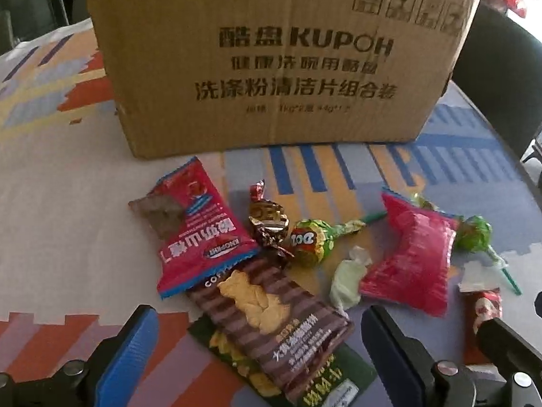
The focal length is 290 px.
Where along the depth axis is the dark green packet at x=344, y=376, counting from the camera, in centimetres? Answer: The camera is 12.2 cm from the dark green packet at x=344, y=376.
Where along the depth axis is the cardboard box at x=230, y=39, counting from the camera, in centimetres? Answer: The camera is 13.1 cm from the cardboard box at x=230, y=39.
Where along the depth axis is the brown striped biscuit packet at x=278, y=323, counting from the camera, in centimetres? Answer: The camera is 12.8 cm from the brown striped biscuit packet at x=278, y=323.
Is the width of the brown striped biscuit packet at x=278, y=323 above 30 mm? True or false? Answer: true
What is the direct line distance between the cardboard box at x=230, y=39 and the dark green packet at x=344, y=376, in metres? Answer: ~0.178 m
